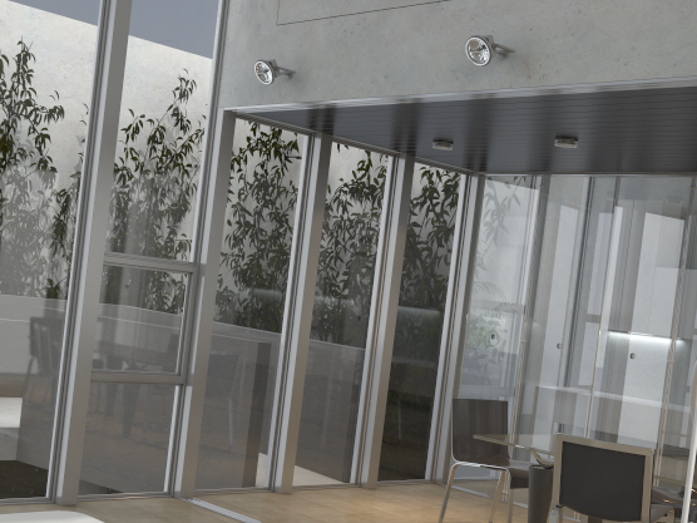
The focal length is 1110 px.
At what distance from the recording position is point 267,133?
26.5 feet

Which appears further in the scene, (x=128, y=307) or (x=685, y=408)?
(x=685, y=408)

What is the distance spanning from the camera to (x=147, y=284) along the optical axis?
7.42 metres

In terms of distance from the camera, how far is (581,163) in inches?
326

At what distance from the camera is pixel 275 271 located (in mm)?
8185

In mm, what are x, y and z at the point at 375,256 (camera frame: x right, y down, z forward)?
(216, -38, 8903)

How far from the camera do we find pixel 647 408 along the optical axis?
8.13m

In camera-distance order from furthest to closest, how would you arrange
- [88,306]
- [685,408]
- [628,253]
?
[628,253]
[685,408]
[88,306]

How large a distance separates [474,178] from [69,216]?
12.6 ft

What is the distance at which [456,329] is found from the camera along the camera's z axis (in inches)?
375

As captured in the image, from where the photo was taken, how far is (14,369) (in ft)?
22.3

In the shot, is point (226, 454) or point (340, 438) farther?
point (340, 438)

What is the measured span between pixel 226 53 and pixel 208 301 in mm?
1700

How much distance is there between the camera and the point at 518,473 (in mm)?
7017

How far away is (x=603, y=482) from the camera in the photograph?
586 cm

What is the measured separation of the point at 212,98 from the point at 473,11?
89.7 inches

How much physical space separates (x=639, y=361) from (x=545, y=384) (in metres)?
0.86

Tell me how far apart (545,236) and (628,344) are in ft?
3.79

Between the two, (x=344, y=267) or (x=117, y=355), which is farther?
(x=344, y=267)

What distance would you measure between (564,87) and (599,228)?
321 centimetres

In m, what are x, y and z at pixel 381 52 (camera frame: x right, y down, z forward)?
(0.19, -1.22, 6.59)

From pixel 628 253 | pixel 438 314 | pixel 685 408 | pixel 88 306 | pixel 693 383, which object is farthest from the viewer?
pixel 438 314

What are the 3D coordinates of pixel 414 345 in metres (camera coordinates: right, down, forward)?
(0.55, 0.70, 9.28)
